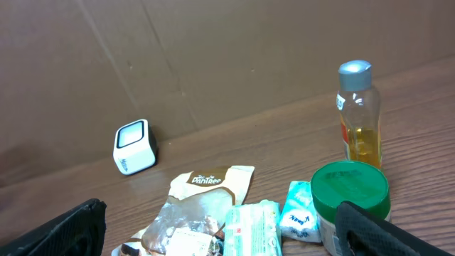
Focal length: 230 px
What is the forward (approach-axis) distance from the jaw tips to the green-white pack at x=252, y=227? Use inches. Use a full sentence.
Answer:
The approach depth from the fingertips to the green-white pack at x=252, y=227 is about 4.9 inches.
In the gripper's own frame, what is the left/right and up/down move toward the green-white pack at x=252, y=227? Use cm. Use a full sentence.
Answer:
To center the green-white pack at x=252, y=227 on the tool axis, the gripper moves 3.1 centimeters right and 14.9 centimeters down.
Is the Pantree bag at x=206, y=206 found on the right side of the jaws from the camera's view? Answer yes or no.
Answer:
No
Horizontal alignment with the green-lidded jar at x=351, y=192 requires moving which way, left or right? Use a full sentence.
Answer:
To line up with the green-lidded jar at x=351, y=192, the gripper must shift right.
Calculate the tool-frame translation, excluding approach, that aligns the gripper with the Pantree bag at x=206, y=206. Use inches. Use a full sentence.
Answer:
The sideways and vertical offset from the gripper's axis to the Pantree bag at x=206, y=206 is 1.1 inches left and 6.7 inches down.
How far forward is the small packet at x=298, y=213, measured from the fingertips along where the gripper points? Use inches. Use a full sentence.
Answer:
Ignoring sideways offset, the small packet at x=298, y=213 is ahead of the fingertips along the tool axis by 5.1 inches.
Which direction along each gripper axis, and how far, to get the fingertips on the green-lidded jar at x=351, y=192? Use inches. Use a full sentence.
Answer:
In gripper coordinates, the offset from the fingertips to the green-lidded jar at x=351, y=192 is 4.4 inches right, 2.6 inches down and 3.5 inches forward.
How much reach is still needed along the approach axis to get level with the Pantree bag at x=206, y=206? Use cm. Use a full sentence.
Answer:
The approach depth from the fingertips to the Pantree bag at x=206, y=206 is about 18.3 centimeters.
